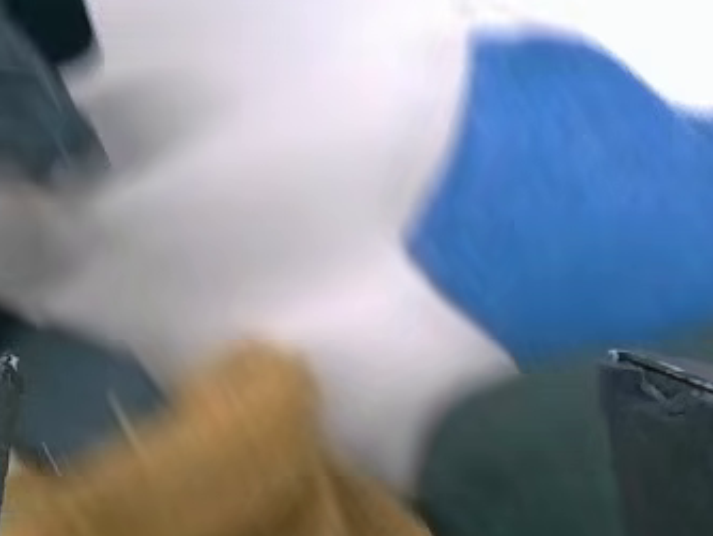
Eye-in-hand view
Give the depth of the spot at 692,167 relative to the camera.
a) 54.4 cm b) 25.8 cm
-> b) 25.8 cm
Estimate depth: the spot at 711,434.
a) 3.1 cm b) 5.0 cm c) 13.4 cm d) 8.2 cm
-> d) 8.2 cm
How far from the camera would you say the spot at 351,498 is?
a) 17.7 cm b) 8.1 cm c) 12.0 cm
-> a) 17.7 cm
